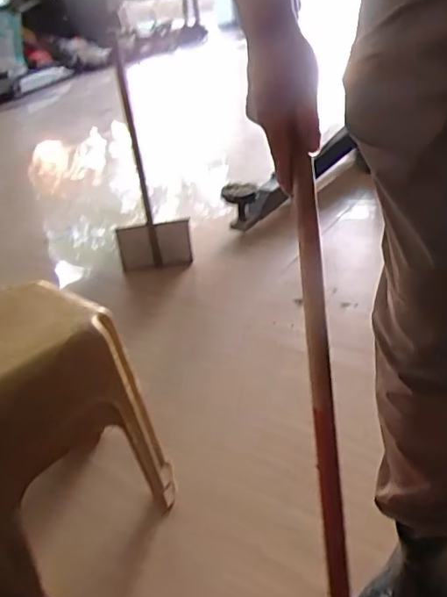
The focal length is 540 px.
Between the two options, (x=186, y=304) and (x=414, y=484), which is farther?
(x=186, y=304)

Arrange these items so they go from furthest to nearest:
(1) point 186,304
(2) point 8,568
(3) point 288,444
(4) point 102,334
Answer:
(1) point 186,304, (3) point 288,444, (4) point 102,334, (2) point 8,568

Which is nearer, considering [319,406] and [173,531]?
[319,406]

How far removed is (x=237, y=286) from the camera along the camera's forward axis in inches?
59.41

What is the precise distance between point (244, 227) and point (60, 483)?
3.410 feet

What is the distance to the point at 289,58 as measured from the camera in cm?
50.0

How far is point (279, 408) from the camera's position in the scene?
3.692ft

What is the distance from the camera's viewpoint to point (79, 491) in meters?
0.89

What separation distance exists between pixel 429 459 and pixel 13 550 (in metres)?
0.47

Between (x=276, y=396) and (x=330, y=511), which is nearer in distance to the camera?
(x=330, y=511)

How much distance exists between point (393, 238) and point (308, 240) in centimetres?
9.2

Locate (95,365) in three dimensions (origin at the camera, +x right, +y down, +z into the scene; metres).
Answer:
(-0.162, 0.085, 0.675)

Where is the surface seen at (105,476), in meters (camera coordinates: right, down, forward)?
(-0.204, 0.307, 0.922)

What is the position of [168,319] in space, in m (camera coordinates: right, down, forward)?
(-0.136, 0.052, 1.337)

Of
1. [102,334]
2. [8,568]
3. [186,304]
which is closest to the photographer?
[8,568]

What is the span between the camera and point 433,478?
592 millimetres

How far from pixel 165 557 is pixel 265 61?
69.7 centimetres

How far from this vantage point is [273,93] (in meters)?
0.51

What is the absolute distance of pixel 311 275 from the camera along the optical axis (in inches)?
20.67

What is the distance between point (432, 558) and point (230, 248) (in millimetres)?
1164

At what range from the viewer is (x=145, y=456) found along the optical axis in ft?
2.50

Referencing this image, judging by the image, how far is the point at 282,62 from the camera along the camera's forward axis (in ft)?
1.65

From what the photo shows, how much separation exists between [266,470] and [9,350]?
54.5 centimetres
